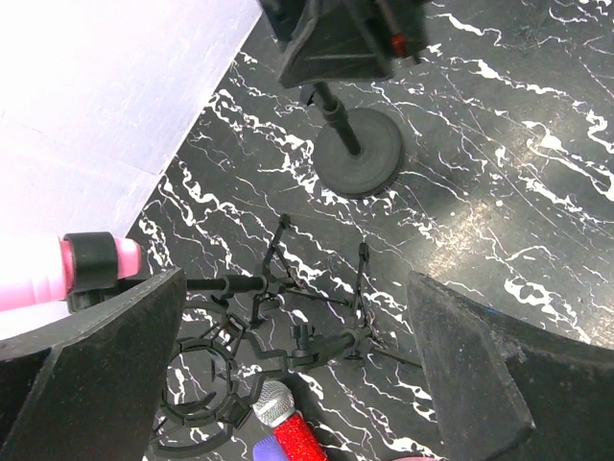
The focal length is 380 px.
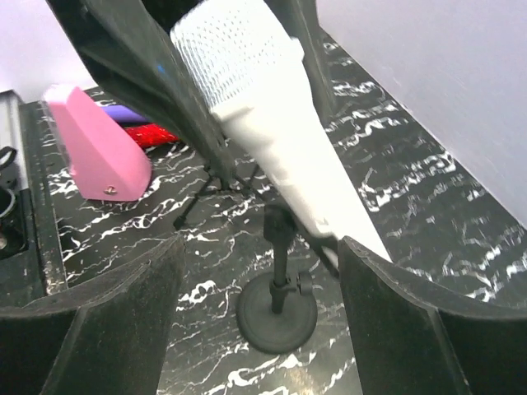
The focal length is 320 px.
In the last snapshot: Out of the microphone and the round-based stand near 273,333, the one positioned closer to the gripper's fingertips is the microphone.
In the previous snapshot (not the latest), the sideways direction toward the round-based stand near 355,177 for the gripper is right.
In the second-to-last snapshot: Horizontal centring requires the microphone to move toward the right.
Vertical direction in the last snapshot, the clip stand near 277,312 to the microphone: up.
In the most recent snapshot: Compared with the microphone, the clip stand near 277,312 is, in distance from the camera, farther.
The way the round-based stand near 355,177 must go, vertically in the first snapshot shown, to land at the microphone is down.
